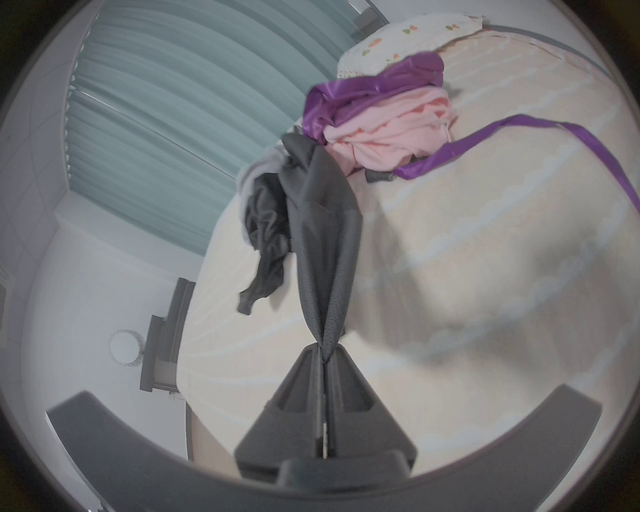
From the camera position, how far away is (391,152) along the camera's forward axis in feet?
0.59

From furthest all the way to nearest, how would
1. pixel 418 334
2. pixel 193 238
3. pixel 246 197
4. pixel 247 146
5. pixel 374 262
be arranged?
pixel 193 238 → pixel 247 146 → pixel 246 197 → pixel 374 262 → pixel 418 334

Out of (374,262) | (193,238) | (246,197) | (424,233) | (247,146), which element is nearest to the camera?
(424,233)

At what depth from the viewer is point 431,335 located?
0.367ft

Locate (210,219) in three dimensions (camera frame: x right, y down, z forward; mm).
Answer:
(-1359, -454, 1907)

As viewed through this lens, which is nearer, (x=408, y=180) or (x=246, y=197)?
(x=408, y=180)

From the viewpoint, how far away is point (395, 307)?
14.2cm

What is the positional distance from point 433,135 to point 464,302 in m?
0.17

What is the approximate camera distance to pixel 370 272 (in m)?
0.17

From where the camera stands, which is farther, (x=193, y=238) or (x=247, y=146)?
(x=193, y=238)

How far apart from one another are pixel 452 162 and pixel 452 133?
4.4 centimetres

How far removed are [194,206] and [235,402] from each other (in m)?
2.12

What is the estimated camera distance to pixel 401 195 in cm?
18.2

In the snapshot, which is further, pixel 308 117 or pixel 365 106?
pixel 308 117

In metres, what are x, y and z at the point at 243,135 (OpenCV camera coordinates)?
(-0.627, -1.004, 1.180)

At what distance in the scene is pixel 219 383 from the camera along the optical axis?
1.076 feet

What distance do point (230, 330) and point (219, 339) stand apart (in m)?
0.08

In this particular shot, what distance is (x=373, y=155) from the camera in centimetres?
19.7

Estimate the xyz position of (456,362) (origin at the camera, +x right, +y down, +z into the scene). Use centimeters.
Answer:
(9.8, 7.5, 9.1)

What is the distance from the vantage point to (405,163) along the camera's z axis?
6.95 inches

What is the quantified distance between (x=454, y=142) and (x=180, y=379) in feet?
4.45

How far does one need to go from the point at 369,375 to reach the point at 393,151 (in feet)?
0.78

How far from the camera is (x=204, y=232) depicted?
2.07 meters
